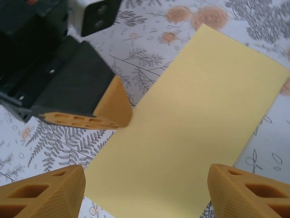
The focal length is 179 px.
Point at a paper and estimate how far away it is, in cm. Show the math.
Pixel: (194, 118)
Edge pixels: (139, 101), (233, 164)
Size in the image = sqrt((233 - 139)^2 + (164 - 101)^2) = 113 px
True size ≈ 11.2 cm
Distance from the camera = focal length * true size / size in the image = 179 * 11.2 / 113 = 17.7 cm
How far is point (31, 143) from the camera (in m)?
0.230
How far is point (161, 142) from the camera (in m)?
0.181
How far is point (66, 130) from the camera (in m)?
0.221
